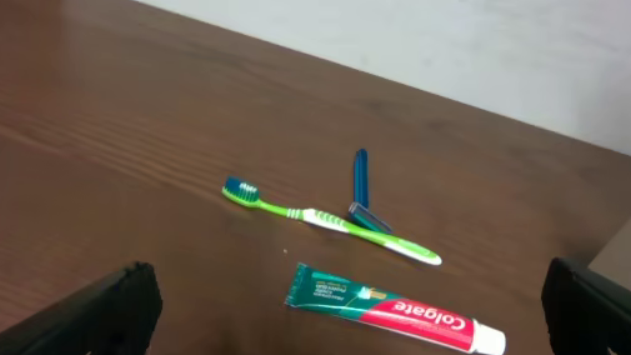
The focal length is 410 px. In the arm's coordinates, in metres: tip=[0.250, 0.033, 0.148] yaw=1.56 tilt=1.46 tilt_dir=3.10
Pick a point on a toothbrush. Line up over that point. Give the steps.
Toothbrush: pixel (240, 191)
Going straight down, the gripper lands: below the image
Gap right in the image: about -0.042 m
Gap up in the image: about 0.191 m
Image right, in the arm's axes = (cos(yaw), sin(yaw)) = (cos(1.56), sin(1.56)) = (0.011, 1.000)
Image up, in the arm's axes = (-sin(yaw), cos(yaw)) = (-1.000, 0.011)
Move = gap right * image right + gap up * image up = -0.042 * (0.011, 1.000) + 0.191 * (-1.000, 0.011) = (-0.191, -0.040) m
Target = tip + move = (0.250, 0.033) + (-0.191, -0.040) = (0.059, -0.007) m
Length of the move = sqrt((-0.191)^2 + (-0.040)^2) = 0.195 m
Already lined up (within 0.02 m)? 0.195 >= 0.02, so no
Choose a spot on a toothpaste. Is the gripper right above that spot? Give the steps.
Toothpaste: pixel (322, 293)
Going straight down, the gripper lands: below the image
Gap right in the image: about 0.030 m
Gap up in the image: about 0.108 m
Image right, in the arm's axes = (cos(yaw), sin(yaw)) = (cos(1.56), sin(1.56)) = (0.011, 1.000)
Image up, in the arm's axes = (-sin(yaw), cos(yaw)) = (-1.000, 0.011)
Move = gap right * image right + gap up * image up = 0.030 * (0.011, 1.000) + 0.108 * (-1.000, 0.011) = (-0.108, 0.031) m
Target = tip + move = (0.250, 0.033) + (-0.108, 0.031) = (0.142, 0.064) m
Length of the move = sqrt((-0.108)^2 + 0.031^2) = 0.112 m
Lined up (within 0.02 m)? 0.112 >= 0.02, so no
